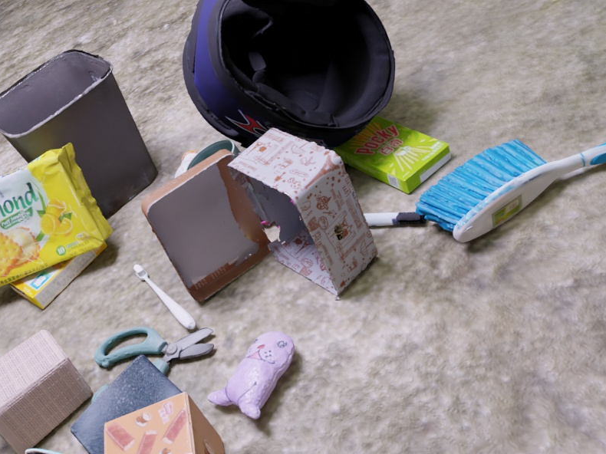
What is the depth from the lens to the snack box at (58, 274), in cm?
108.8
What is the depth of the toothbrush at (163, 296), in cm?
94.0
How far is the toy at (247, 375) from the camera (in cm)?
77.8
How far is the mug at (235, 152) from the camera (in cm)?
100.0
